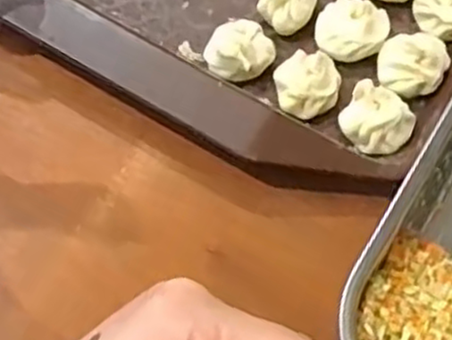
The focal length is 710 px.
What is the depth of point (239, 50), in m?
0.314
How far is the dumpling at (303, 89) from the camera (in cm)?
31.7
